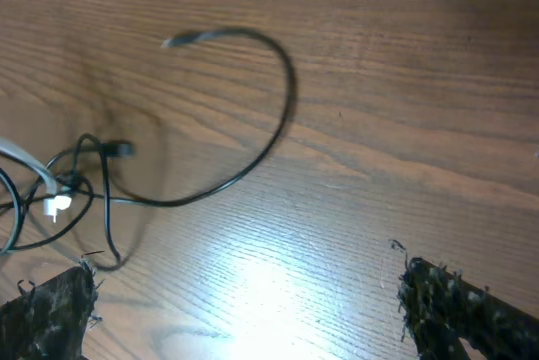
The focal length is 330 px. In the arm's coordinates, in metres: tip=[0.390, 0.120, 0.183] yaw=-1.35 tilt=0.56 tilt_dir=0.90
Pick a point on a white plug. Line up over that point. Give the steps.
White plug: at (56, 208)
Going straight down, the gripper lands at: (322, 219)
Offset right in the picture ≈ -0.317 m
Offset up in the picture ≈ -0.004 m
Picture right, in the arm's axes = (cos(yaw), sin(yaw)) = (cos(-1.35), sin(-1.35)) = (0.219, -0.976)
Picture up, in the arm's axes = (-sin(yaw), cos(yaw)) = (0.976, 0.219)
Move = offset right · picture right + offset up · picture up = -0.317 · (0.219, -0.976) + (-0.004) · (0.976, 0.219) = (-0.073, 0.309) m
Target = tip + move = (0.390, 0.120) + (-0.073, 0.309) = (0.317, 0.429) m
Distance to move = √((-0.073)² + 0.309²) = 0.318 m
Lined up before moving (within 0.02 m)? 0.318 ≥ 0.02, so no
